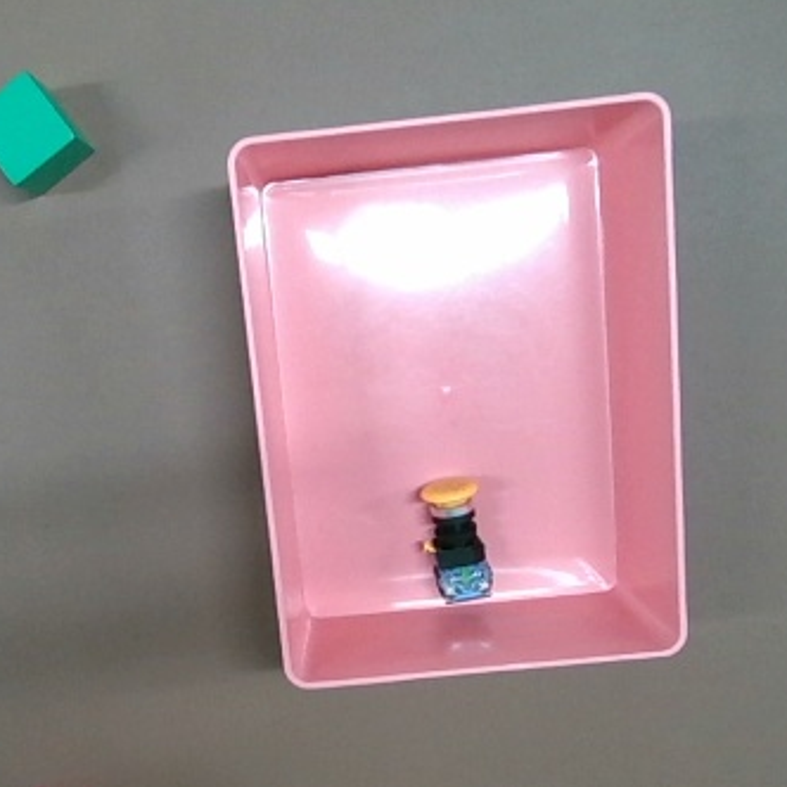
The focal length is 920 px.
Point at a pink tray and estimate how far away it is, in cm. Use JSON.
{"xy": [458, 278], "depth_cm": 59.9}
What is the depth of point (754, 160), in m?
0.580
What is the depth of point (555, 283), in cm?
59.8
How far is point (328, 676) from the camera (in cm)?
56.1
